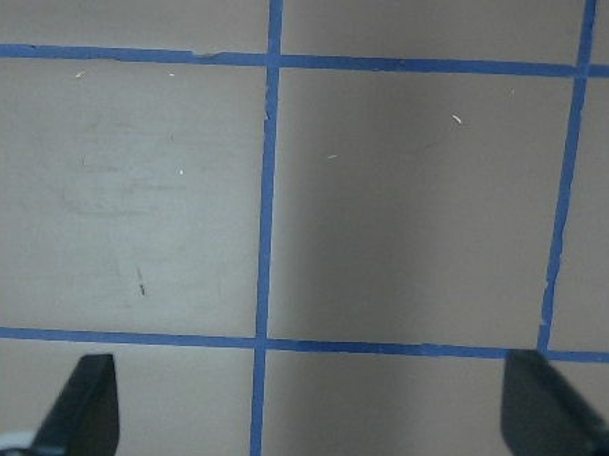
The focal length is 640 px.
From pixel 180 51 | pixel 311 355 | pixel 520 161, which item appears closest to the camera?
pixel 180 51

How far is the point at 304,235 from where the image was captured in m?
0.534

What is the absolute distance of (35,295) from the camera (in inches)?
21.15

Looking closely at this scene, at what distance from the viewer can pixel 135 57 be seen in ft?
1.618

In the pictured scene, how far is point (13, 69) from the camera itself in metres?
0.491

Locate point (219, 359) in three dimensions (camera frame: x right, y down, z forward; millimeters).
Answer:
(-74, 114, 557)

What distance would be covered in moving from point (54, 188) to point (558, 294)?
428 mm

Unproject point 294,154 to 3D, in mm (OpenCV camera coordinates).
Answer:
(-8, -59, 517)

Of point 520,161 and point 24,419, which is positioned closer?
point 520,161

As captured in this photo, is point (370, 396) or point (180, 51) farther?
point (370, 396)

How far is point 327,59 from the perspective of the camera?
500mm

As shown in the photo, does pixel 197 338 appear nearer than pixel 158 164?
No

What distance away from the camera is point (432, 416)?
0.578m

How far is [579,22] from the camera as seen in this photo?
501 millimetres

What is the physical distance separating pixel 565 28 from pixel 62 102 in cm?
39.6

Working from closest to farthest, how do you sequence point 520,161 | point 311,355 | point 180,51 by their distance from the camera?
point 180,51 → point 520,161 → point 311,355

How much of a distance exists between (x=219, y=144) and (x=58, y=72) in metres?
0.139

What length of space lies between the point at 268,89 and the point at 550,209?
0.248 meters

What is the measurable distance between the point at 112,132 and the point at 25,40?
97 mm

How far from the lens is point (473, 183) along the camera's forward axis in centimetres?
52.8

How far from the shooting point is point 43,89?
0.496 meters

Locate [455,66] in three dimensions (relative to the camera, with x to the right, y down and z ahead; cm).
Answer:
(11.7, -12.6, 50.5)

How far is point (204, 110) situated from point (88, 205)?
12.4 centimetres
